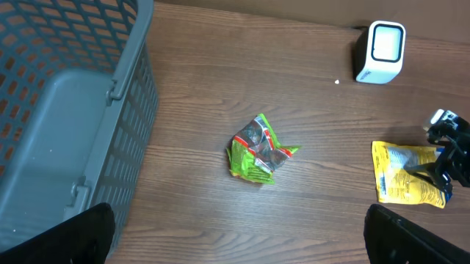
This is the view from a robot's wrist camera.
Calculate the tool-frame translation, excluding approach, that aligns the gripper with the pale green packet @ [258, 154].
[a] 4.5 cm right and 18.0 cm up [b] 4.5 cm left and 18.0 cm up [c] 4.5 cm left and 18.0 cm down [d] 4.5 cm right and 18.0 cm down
d
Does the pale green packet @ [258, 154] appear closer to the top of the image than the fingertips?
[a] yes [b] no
a
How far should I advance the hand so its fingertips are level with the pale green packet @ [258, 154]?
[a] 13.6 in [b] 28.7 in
a
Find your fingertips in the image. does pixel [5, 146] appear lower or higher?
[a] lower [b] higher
b
